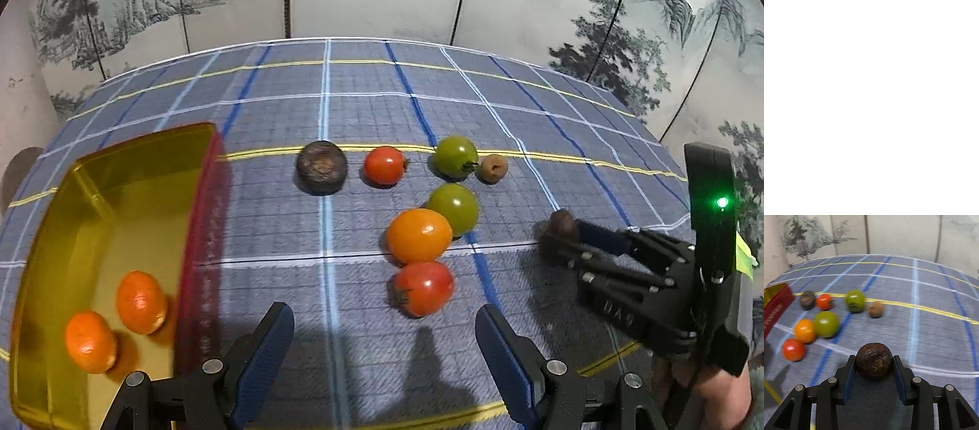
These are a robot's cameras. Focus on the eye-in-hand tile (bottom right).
Prompt: Is the width of the dark brown round fruit at (874, 360) above 0.86in?
Response: yes

